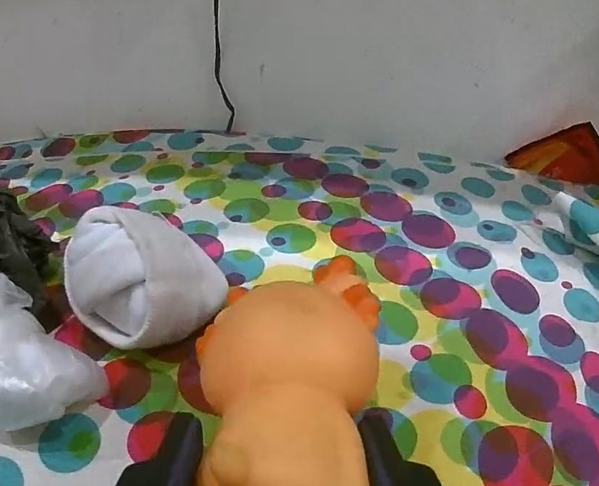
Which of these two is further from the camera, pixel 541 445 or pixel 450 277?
pixel 450 277

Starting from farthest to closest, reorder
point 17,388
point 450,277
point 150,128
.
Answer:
point 150,128
point 450,277
point 17,388

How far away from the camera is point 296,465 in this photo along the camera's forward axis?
83mm

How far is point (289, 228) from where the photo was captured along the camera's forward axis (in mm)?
234

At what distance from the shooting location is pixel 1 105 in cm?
31.2

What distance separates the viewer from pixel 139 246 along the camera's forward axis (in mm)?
151

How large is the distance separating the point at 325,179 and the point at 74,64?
0.210 meters

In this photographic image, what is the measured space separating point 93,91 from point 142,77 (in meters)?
0.044

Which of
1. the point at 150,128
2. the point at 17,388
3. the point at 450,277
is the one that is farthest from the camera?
the point at 150,128

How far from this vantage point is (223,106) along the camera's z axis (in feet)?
1.029

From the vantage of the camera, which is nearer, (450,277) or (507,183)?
(450,277)

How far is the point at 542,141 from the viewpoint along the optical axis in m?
0.295

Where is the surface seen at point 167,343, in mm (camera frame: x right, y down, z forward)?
(-49, 37, 161)

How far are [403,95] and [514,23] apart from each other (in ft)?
0.318

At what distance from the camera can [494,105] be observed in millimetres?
291

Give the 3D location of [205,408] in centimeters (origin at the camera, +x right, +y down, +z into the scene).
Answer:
(-3.3, 5.8, 14.8)

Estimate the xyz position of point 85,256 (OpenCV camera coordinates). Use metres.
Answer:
(-0.075, 0.003, 0.145)

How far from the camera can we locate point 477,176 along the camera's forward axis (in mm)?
294

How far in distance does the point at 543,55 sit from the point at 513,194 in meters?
0.104

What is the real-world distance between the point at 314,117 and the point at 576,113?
19.9cm

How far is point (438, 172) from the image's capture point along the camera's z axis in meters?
0.292

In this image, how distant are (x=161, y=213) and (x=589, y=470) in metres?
0.240
